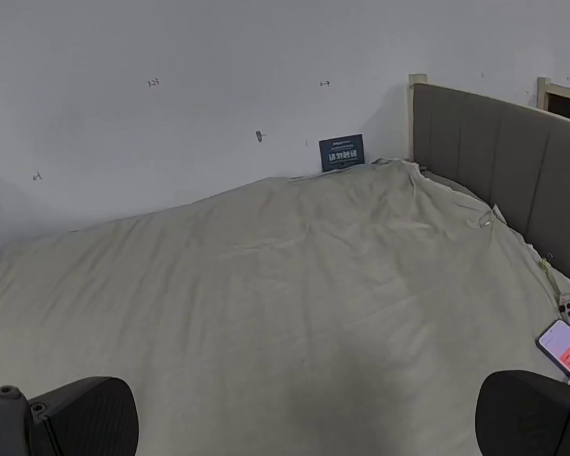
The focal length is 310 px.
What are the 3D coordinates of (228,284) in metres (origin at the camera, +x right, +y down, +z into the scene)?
(-0.126, 0.124, 0.669)

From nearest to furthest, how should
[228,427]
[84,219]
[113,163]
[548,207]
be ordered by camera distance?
1. [228,427]
2. [548,207]
3. [113,163]
4. [84,219]

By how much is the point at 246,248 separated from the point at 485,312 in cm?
56.4

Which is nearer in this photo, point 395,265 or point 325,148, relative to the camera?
point 395,265

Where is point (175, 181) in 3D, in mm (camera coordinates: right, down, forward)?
(-430, -179, 1152)

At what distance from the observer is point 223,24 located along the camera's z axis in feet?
2.948

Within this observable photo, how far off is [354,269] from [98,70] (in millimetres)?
1101

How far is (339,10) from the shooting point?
909 mm

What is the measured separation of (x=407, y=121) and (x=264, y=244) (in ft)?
2.680

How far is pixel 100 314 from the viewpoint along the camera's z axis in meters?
0.630

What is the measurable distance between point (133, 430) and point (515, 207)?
779 millimetres

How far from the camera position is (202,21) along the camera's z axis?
88.2 centimetres

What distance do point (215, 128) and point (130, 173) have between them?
0.386m

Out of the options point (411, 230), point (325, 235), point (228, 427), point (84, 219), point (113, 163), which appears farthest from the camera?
point (84, 219)

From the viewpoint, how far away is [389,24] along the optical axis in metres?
0.943

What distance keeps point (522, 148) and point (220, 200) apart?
94.4 centimetres

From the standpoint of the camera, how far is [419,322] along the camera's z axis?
0.481 m

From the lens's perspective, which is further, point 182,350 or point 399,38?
point 399,38

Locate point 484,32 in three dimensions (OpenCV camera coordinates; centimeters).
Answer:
(84.4, -85.2, 96.1)

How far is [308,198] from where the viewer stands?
96.8 cm

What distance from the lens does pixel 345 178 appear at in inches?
41.63

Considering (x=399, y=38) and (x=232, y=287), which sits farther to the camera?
(x=399, y=38)

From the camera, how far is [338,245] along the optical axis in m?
0.717
